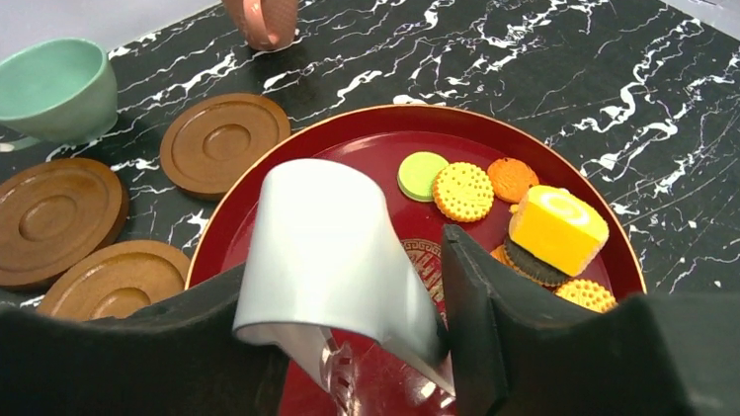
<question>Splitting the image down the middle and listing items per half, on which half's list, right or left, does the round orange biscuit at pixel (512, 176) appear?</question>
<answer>Right</answer>
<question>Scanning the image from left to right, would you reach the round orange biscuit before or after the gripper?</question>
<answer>After</answer>
